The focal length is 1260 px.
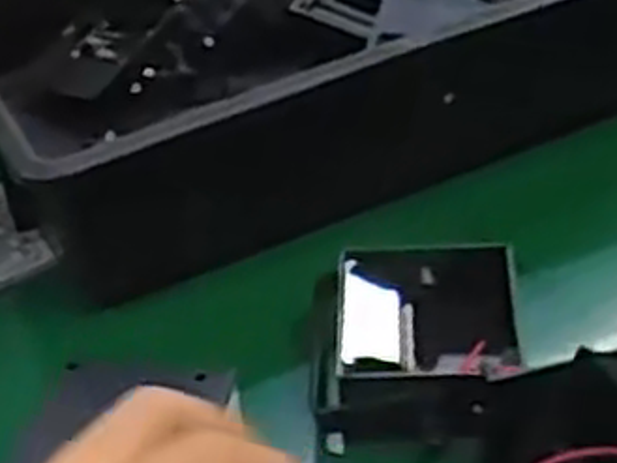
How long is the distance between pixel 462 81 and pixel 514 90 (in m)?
0.043

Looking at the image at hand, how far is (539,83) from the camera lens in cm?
70.1

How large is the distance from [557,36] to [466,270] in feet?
0.543

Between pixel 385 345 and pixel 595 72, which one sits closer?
pixel 385 345

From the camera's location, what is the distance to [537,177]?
71.2cm

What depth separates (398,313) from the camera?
22.99 inches

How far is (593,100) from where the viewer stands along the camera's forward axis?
2.414ft

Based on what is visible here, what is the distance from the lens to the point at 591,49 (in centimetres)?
70.7

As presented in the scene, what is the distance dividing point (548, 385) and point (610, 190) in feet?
0.794

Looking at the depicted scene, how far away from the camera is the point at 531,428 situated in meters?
0.482

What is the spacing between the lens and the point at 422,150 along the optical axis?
67.9 centimetres

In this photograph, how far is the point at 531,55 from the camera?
2.243 ft

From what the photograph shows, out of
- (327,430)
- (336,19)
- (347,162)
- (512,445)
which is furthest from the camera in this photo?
(336,19)

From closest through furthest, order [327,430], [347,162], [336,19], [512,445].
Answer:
[512,445] → [327,430] → [347,162] → [336,19]

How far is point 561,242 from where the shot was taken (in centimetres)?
66.1

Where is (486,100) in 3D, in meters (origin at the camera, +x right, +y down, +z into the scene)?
(0.096, -0.071, 0.685)

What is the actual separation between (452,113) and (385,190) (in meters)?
0.055

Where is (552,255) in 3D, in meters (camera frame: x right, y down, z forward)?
(0.125, 0.012, 0.650)

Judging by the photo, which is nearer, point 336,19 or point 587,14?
point 587,14

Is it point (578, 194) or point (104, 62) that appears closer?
point (578, 194)

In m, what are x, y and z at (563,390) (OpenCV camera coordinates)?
(0.096, 0.060, 0.480)

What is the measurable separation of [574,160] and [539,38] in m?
0.083

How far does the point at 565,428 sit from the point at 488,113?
25.7 centimetres
